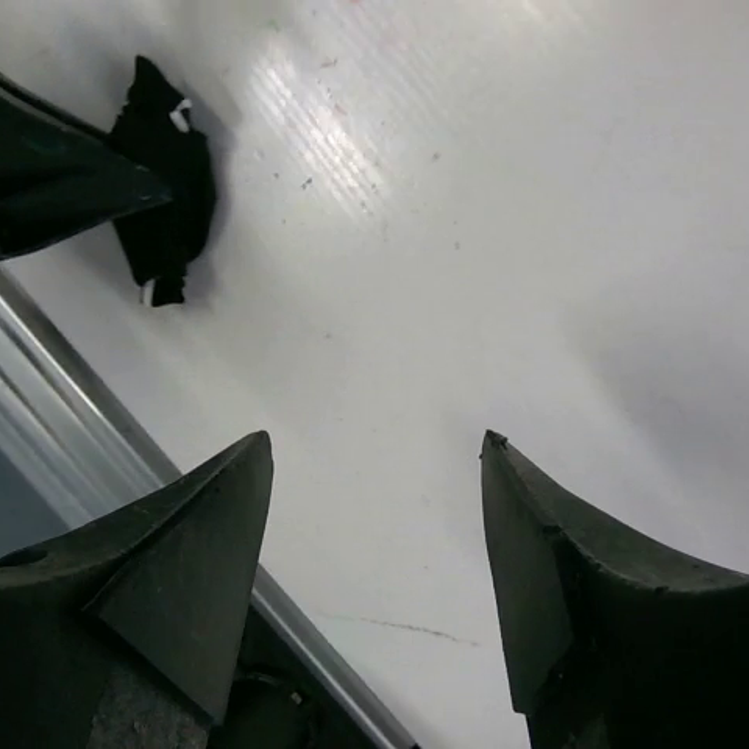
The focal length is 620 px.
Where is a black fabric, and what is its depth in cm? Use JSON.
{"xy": [163, 237], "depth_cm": 29.9}
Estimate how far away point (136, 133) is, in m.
0.272
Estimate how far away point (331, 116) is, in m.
0.275
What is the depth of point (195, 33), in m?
0.280
